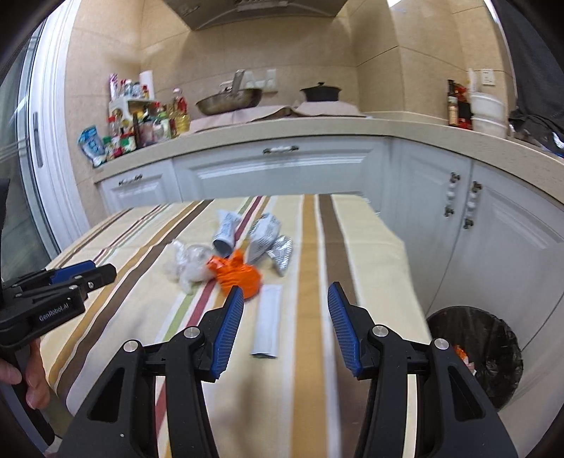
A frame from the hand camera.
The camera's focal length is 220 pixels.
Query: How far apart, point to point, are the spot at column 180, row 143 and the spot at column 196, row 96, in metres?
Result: Roughly 0.642 m
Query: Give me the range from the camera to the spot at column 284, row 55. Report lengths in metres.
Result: Roughly 0.912 m
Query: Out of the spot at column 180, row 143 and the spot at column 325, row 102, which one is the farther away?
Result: The spot at column 325, row 102
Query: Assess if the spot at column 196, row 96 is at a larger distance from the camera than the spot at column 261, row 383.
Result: Yes
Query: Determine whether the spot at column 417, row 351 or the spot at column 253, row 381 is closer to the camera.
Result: The spot at column 417, row 351
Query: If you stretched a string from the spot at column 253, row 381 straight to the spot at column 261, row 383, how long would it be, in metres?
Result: Roughly 0.006 m
